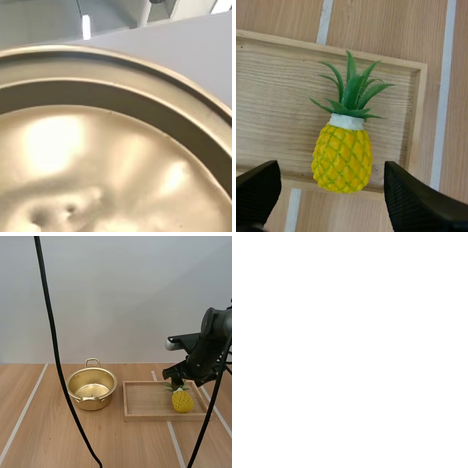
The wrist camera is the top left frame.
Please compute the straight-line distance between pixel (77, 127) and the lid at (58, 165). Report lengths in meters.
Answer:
0.015
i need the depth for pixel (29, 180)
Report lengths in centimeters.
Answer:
14.5
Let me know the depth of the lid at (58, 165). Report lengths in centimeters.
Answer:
14.7
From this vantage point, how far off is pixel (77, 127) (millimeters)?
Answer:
152
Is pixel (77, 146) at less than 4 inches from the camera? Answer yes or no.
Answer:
no
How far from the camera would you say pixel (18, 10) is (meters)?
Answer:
2.940
